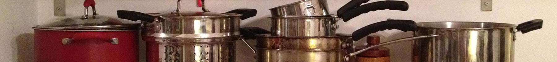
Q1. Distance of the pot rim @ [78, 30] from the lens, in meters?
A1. 2.0 meters

